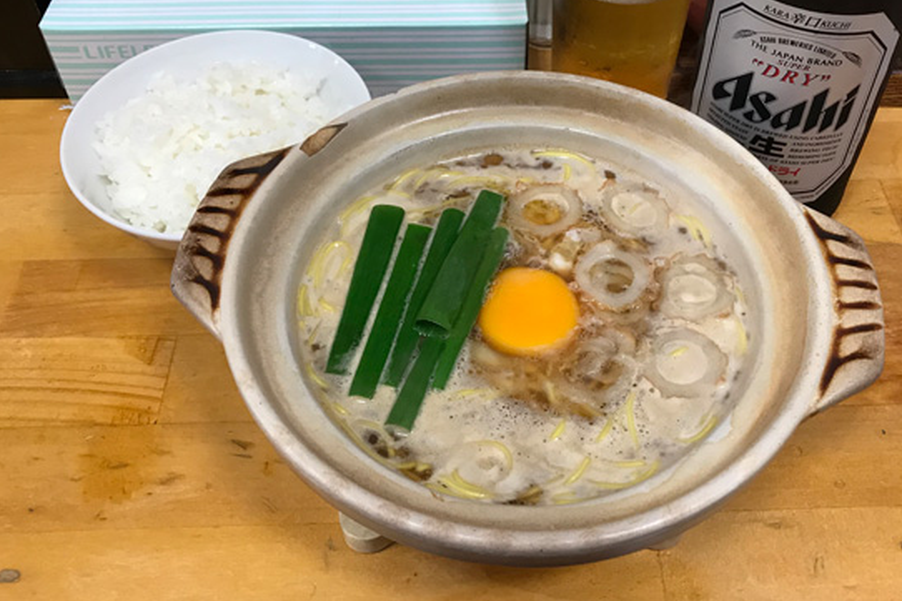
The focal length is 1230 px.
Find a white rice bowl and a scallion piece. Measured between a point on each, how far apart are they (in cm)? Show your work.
White rice bowl: pixel (197, 122), depth ≈ 52.0 cm
Scallion piece: pixel (420, 295), depth ≈ 43.6 cm
Gap across the image ≈ 12.0 cm
Depth gap = 52.0 - 43.6 = 8.4 cm
Straight-line distance = sqrt(gap across the image^2 + depth gap^2) = sqrt(12.0^2 + 8.4^2) = 14.6 cm
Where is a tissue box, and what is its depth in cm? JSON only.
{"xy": [298, 4], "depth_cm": 54.3}
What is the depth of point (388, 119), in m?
0.455
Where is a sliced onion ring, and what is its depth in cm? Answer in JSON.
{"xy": [676, 348], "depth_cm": 42.3}
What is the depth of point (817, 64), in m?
0.455
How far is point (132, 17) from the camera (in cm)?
53.6
